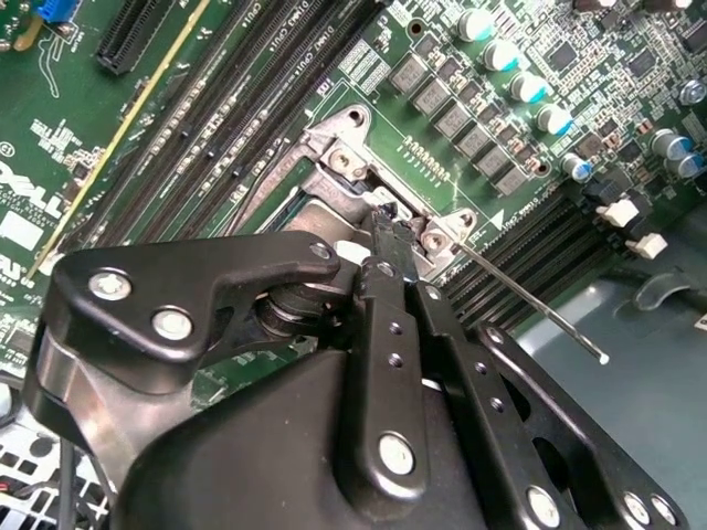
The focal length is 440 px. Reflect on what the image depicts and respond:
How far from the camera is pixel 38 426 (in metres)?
0.236

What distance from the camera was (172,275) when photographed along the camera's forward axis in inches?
3.07

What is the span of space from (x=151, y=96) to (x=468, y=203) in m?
0.114

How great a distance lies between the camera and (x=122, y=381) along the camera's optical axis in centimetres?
6.6

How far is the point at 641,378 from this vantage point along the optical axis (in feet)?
0.495

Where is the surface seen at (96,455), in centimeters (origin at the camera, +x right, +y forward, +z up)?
(-3.8, 6.4, -2.8)

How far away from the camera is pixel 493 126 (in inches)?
5.83

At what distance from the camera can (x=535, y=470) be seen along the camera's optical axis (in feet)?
0.235

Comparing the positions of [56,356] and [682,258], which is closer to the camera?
[56,356]

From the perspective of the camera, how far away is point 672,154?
0.480ft

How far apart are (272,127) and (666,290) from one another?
15.1cm

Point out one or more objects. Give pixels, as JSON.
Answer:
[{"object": "thin locking lever", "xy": [547, 313]}]

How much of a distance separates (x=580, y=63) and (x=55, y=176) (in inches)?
7.18

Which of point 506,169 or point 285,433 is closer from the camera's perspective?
point 285,433

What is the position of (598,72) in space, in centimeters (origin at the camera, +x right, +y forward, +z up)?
(8.0, 14.1, 6.2)

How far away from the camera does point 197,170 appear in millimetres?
151

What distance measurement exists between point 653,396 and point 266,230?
0.146 metres

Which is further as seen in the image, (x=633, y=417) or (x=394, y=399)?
(x=633, y=417)
